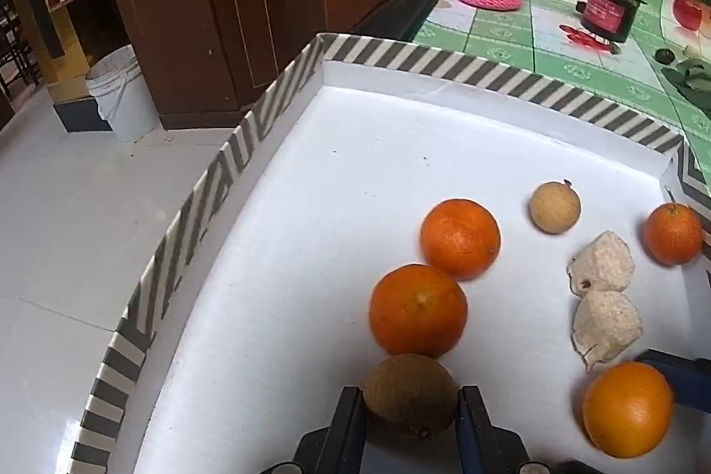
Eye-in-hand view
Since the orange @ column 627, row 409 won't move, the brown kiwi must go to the right in the image to meet it.
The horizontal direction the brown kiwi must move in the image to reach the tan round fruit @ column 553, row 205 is right.
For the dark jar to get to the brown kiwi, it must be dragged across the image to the left.
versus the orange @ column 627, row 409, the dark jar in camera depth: farther
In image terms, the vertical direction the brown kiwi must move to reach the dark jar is up.
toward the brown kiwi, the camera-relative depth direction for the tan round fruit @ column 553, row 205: closer
